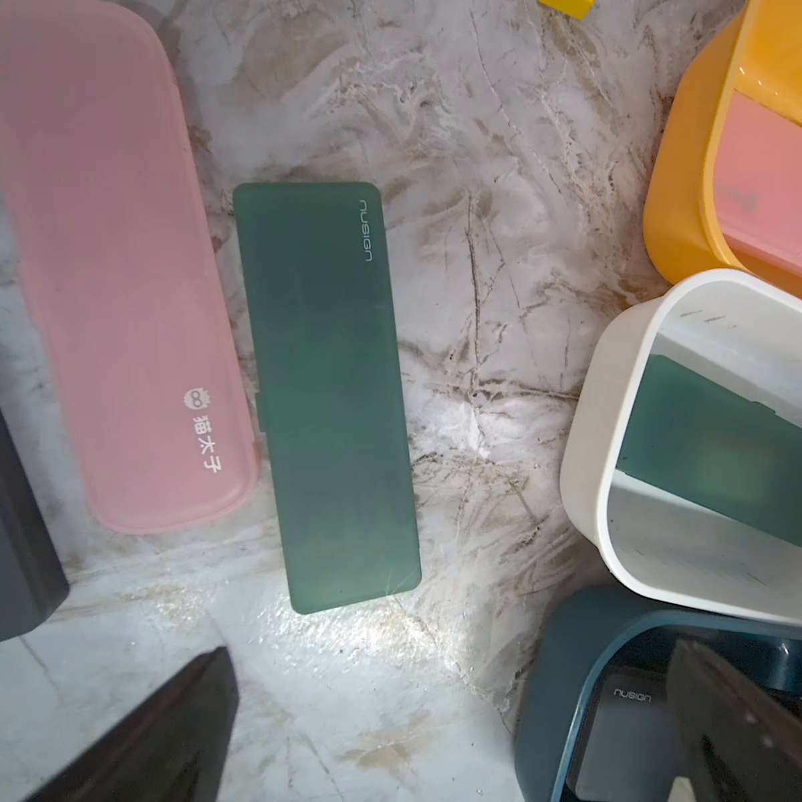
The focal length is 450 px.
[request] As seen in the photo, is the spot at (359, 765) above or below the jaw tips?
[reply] Below
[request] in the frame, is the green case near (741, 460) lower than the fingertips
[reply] No
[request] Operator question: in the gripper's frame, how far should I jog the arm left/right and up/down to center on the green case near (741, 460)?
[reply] Right: 190 millimetres, then down: 70 millimetres
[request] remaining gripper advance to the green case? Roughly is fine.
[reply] Around 190 millimetres
